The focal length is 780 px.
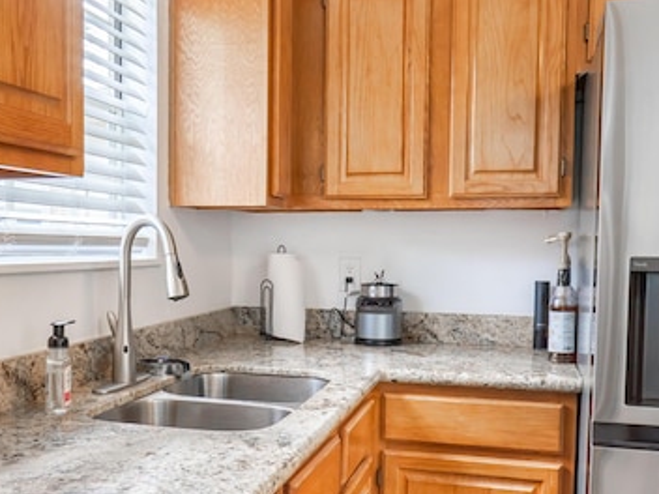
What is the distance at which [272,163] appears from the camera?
2.49 m

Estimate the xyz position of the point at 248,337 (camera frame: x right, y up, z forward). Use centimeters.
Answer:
(-31, -34, 292)

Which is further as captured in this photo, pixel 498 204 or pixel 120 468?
pixel 498 204

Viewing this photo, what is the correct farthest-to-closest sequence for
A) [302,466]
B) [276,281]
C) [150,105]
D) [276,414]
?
[276,281], [150,105], [276,414], [302,466]

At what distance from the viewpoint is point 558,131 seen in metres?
2.51

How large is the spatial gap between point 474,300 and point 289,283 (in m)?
0.66

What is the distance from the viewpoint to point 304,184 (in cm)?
270

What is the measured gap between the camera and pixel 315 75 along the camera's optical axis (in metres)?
2.69

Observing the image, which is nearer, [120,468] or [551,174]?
[120,468]

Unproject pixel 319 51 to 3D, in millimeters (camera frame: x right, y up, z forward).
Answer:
(-41, 647, 2683)

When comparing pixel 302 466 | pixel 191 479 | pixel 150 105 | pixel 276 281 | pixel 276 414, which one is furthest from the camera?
pixel 276 281

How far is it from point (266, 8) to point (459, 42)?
61 centimetres

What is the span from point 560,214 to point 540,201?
0.99 feet

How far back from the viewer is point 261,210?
2.84 m

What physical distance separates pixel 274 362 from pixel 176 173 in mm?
683

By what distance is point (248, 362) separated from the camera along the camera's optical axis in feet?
7.71

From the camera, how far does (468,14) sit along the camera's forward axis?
2.57m

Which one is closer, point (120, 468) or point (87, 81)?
point (120, 468)

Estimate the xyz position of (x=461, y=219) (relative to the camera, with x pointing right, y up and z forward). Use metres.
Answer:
(0.46, 0.09, 2.90)

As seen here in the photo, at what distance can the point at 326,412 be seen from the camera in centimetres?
169

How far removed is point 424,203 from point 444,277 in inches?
15.8

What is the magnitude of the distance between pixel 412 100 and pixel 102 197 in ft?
3.48

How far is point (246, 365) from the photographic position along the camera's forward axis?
2.28 meters
